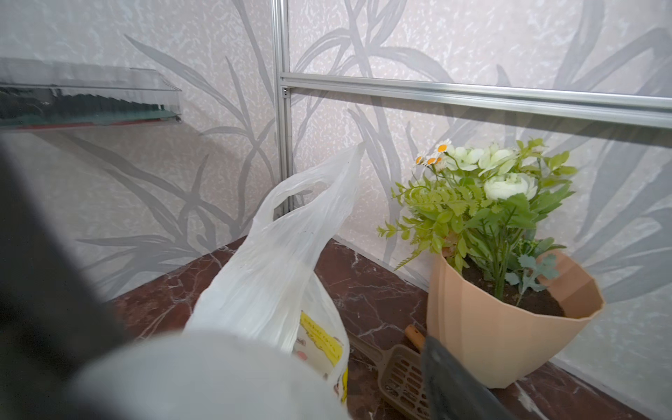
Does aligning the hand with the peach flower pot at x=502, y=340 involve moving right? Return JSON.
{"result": true}

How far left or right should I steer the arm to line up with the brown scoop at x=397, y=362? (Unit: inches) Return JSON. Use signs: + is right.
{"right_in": 4.5}

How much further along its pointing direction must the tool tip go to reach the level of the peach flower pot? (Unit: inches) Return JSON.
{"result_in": 5.6}

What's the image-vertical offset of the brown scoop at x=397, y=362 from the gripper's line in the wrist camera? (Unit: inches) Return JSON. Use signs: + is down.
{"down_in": 11.9}

